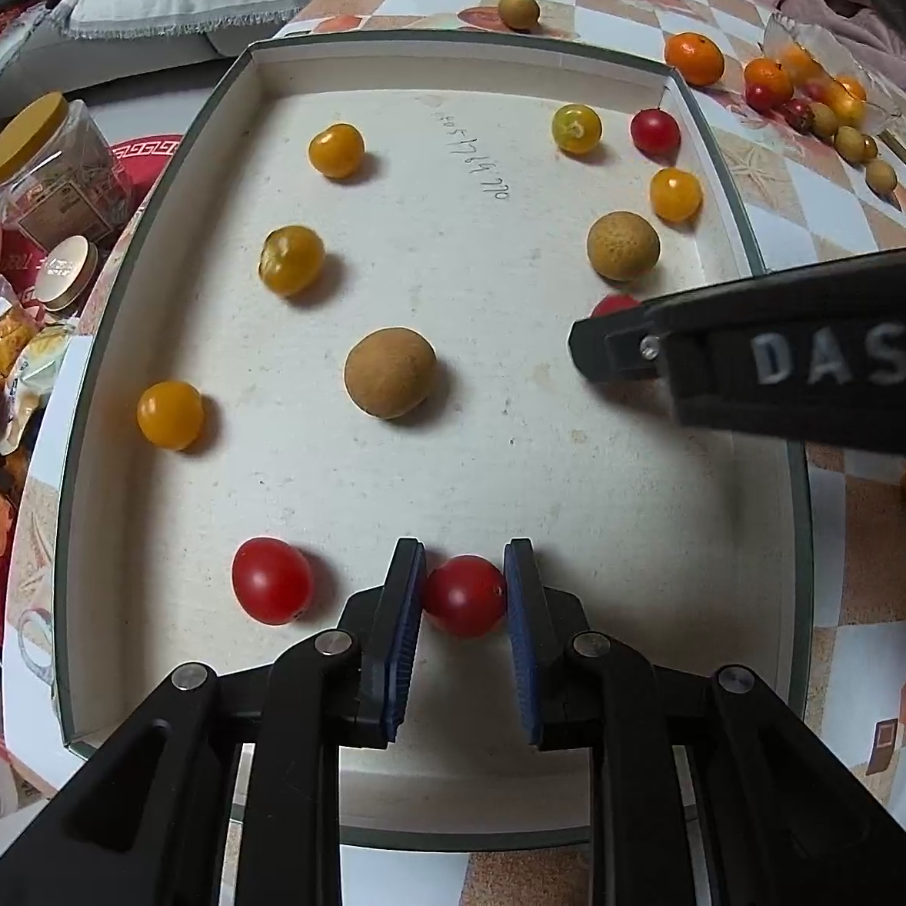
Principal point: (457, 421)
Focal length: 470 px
From the gripper camera's point of view, where exactly is the brown longan? Please answer with x, y, z in inches using the axes x right, y down, z forward. Answer: (-0.8, -0.6, 4.8)
